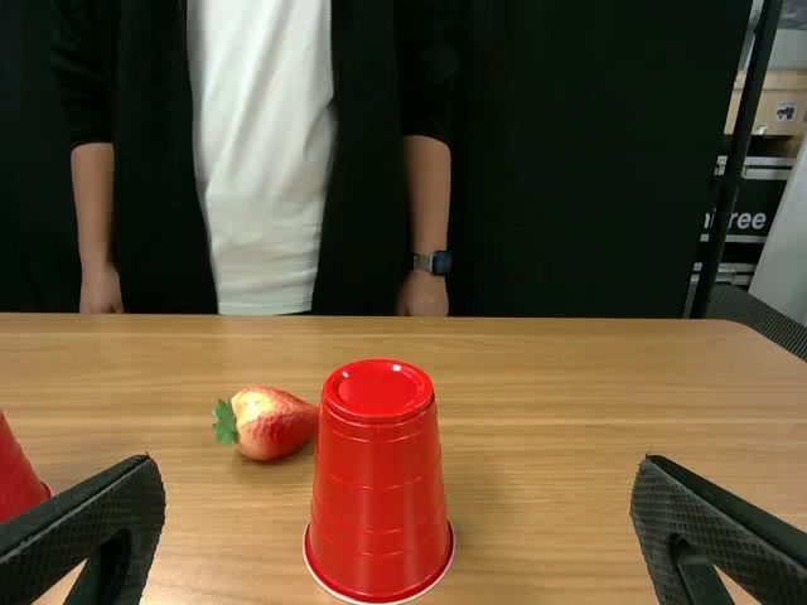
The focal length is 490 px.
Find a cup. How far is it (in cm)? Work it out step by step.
Pixel: (380, 536)
Opposite edges: (314, 481), (441, 481)
Size in pixels = 441 − 314 = 127 px
True size ≈ 7.3 cm
Distance = focal length × true size ÷ size in pixels = 490 × 7.3 ÷ 127 = 28.2 cm
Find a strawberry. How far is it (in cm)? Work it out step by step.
Pixel: (270, 422)
Opposite edges: (222, 401), (304, 443)
Size in pixels = √((304 − 222)² + (443 − 401)²) = 92 px
True size ≈ 7.2 cm
Distance = focal length × true size ÷ size in pixels = 490 × 7.2 ÷ 92 = 38.3 cm
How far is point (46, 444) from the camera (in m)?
0.399
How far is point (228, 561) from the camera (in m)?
0.299
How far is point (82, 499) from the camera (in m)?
0.073
